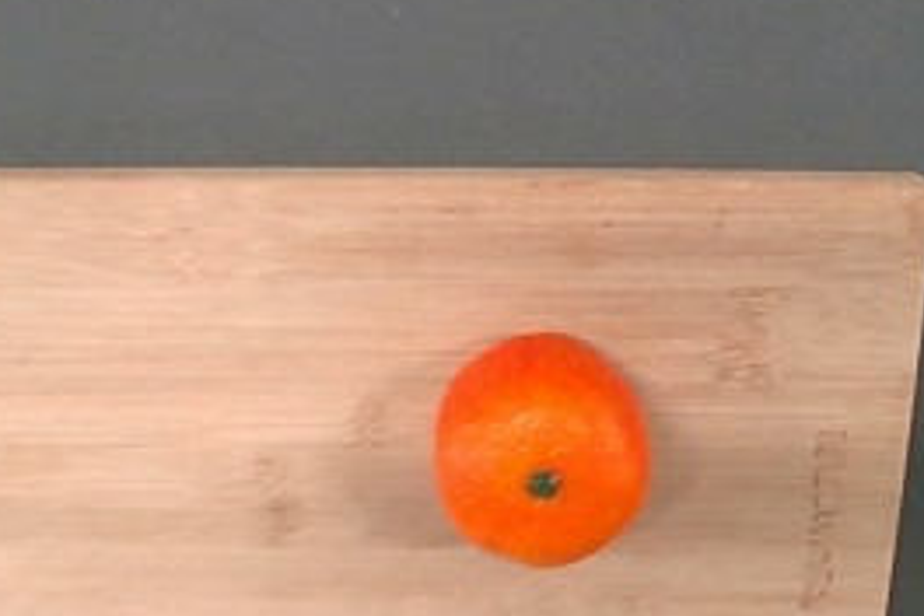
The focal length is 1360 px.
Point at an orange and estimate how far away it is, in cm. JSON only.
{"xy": [540, 449], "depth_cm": 39.7}
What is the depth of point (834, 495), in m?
0.460
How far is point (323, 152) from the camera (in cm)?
43.7
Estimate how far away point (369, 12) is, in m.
0.423
